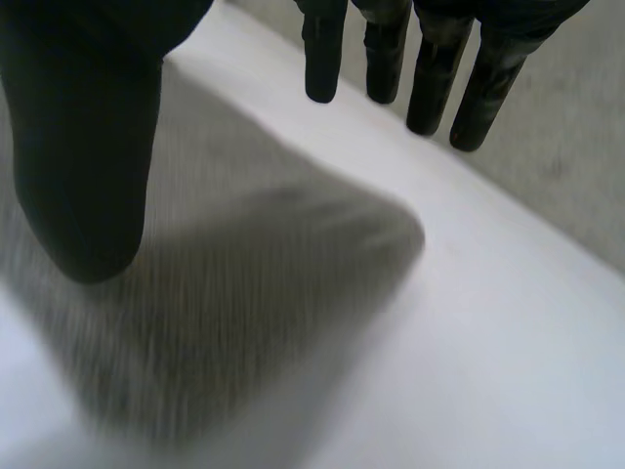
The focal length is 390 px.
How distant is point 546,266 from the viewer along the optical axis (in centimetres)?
50.3

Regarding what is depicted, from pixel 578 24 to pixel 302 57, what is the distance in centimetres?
45.5

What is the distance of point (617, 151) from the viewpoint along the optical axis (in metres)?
0.529

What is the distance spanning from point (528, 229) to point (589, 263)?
0.316 feet

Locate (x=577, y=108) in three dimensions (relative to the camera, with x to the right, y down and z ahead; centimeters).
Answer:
(38.4, -17.5, 54.5)

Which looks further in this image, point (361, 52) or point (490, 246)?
point (361, 52)

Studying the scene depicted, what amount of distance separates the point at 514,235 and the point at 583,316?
0.129 m

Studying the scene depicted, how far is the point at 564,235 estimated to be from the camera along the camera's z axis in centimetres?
58.2

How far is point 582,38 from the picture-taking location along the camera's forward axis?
52.7cm

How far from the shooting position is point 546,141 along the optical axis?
0.576 metres

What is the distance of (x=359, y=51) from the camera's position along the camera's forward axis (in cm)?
72.4

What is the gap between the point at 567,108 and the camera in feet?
1.812

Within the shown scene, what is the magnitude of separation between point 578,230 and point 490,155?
0.171 m

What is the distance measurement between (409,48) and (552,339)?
51.4 cm

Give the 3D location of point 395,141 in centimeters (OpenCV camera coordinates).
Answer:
(13.9, -14.4, 61.7)

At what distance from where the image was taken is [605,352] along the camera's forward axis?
1.345 feet

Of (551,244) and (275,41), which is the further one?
(275,41)

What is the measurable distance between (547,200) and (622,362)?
26.5 cm

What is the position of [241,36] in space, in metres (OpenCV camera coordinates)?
(-0.128, -0.371, 0.730)

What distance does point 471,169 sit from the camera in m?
0.639
